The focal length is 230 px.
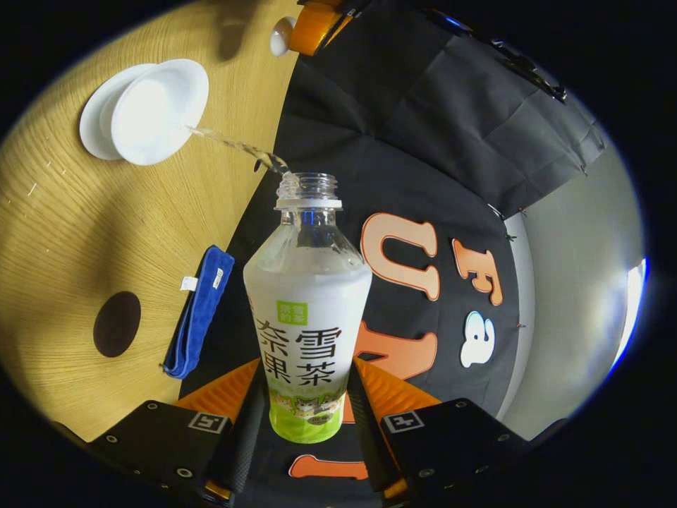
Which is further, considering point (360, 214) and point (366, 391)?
point (360, 214)

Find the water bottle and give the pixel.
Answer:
[305, 303]

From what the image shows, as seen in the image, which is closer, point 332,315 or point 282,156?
point 332,315

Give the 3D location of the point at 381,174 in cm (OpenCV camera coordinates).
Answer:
(15.6, -30.5, 71.9)

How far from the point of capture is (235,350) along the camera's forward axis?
0.422 meters

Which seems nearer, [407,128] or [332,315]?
[332,315]

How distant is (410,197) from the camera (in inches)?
29.16

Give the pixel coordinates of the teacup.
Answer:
[158,110]

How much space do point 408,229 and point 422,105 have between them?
0.598 metres

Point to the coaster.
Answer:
(116, 324)

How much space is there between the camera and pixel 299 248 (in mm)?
81

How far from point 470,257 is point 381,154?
55.6 cm

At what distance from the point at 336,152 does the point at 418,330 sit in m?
0.670

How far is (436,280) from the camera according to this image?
66.5 cm

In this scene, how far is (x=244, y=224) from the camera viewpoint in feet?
1.824

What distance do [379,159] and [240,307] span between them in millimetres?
694

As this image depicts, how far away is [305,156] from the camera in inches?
25.58

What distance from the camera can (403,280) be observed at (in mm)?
617

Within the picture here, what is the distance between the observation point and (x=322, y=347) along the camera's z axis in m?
0.080

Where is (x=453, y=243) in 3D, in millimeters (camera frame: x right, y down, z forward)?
(433, -48, 761)
